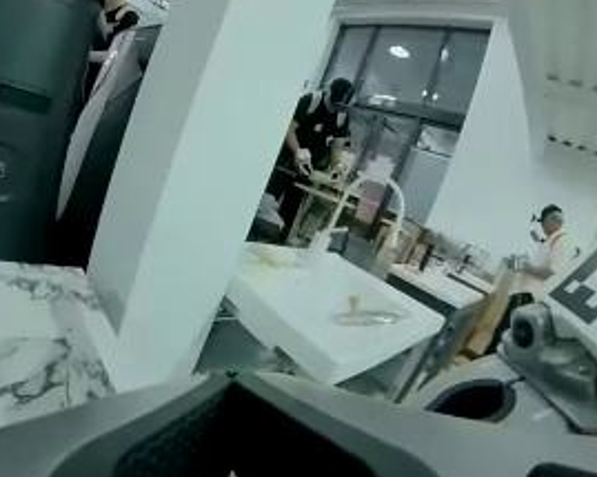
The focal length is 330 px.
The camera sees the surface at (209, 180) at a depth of 536 millimetres.
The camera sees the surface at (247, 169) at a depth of 586 millimetres.
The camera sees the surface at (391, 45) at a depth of 5641 millimetres.
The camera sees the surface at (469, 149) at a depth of 4984 millimetres.
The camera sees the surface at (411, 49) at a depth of 5454 millimetres.
